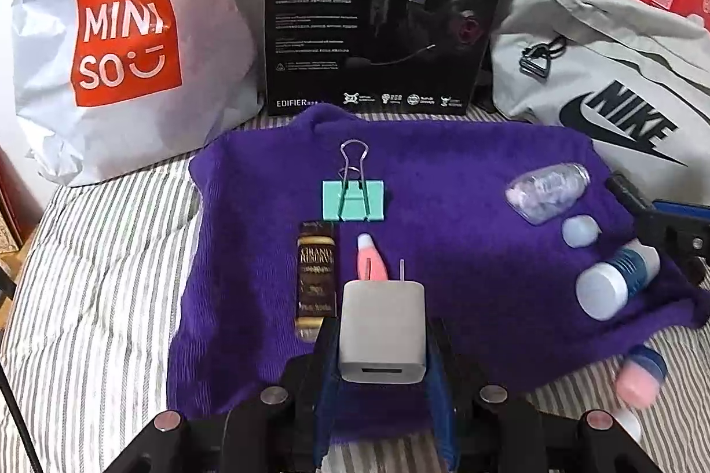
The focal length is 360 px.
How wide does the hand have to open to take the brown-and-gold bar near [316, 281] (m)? Close to 0.023 metres.
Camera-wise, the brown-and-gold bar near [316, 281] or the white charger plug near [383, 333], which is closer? Should be the white charger plug.
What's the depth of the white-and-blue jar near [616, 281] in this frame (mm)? The depth is 191 millimetres.
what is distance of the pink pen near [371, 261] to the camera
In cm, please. The depth is 20.9 centimetres.
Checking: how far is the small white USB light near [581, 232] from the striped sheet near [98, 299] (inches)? Straight line: 13.8 inches.
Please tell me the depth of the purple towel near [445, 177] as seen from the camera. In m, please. Somewhere near 0.281 metres.
